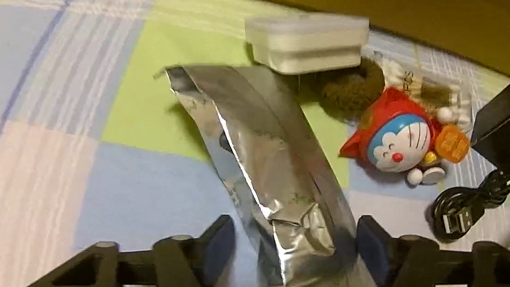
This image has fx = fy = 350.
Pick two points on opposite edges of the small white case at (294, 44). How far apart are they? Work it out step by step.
True size ≈ 7.0 cm
Edge pixels: (252, 47), (367, 39)
Size in the image = sqrt((367 - 252)^2 + (47 - 39)^2) = 115 px
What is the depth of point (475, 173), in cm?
24.0
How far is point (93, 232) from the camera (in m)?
0.151
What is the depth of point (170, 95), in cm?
19.9
